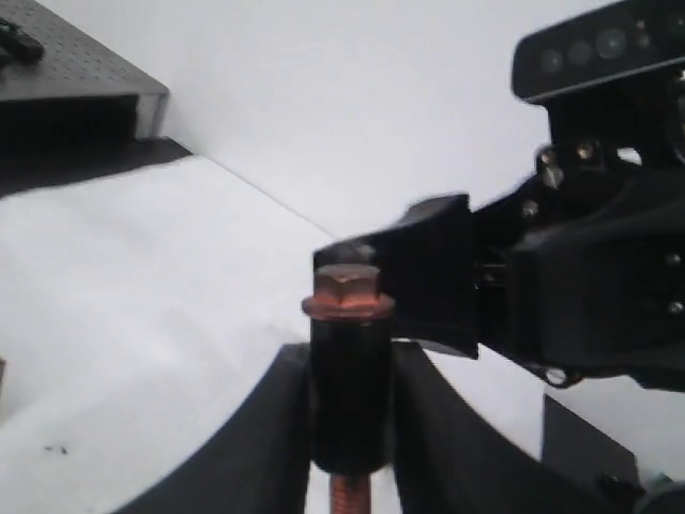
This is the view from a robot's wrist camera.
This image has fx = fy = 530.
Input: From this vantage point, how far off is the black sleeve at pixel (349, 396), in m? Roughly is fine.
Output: 0.10 meters
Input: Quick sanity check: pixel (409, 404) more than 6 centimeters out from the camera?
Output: yep
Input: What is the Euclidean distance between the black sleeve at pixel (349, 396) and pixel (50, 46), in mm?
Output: 901 millimeters
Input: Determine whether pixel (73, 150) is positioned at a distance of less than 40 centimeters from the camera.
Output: nope
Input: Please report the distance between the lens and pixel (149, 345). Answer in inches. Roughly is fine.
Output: 19 inches
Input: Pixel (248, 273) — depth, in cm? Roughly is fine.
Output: 63 centimeters
